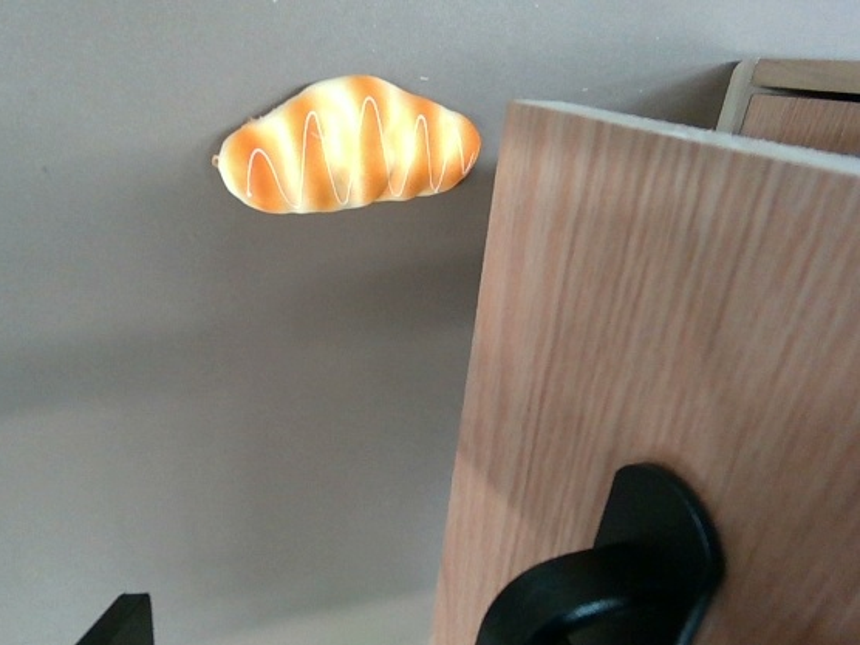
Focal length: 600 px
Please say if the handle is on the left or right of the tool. Right.
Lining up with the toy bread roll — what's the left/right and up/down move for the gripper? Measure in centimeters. Right 0cm and up 14cm.
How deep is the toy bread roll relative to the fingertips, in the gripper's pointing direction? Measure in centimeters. About 15cm.
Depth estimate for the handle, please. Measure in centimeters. About 13cm.
